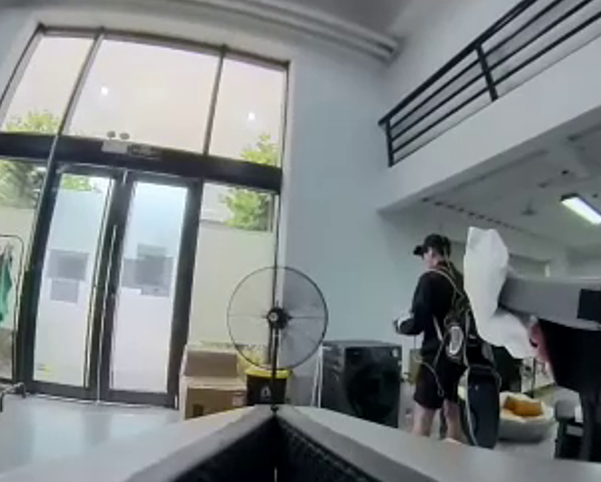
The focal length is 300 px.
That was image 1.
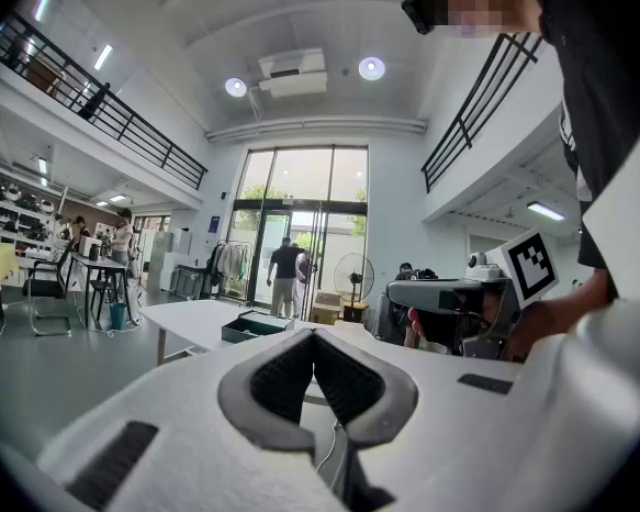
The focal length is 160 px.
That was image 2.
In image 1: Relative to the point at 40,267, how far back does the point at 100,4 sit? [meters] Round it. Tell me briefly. I'd say 0.5m.
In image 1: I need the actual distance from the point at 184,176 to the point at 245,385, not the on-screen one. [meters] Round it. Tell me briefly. My estimate is 2.3m.
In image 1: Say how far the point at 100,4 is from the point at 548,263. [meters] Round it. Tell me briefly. Around 8.8m.
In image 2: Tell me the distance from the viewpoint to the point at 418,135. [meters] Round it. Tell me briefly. Its depth is about 3.5m.
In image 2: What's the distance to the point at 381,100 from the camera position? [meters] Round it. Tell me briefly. Depth: 3.3m.
